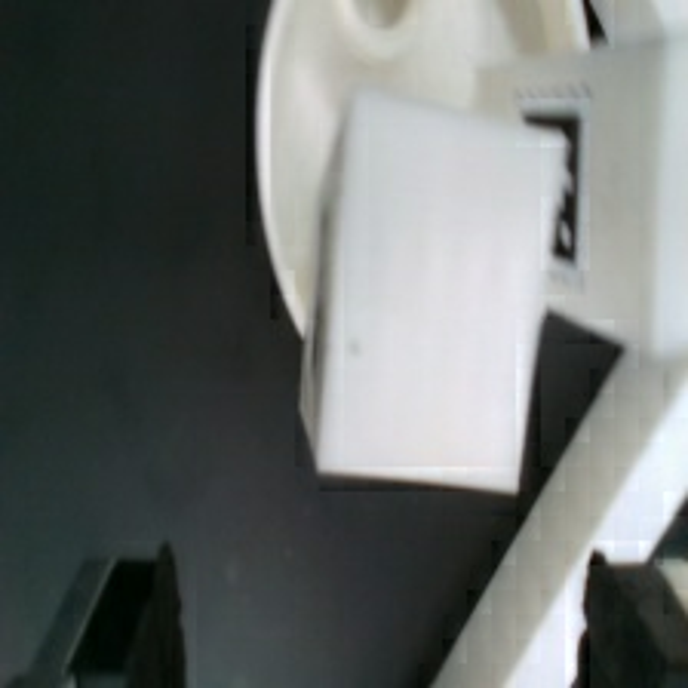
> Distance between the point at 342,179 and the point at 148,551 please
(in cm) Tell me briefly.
Approximately 15.4 centimetres.
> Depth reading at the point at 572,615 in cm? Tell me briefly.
17.5 centimetres.
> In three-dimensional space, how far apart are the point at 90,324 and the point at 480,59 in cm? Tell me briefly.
Straight line: 15.0 centimetres.
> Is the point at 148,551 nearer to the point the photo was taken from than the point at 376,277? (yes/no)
No.
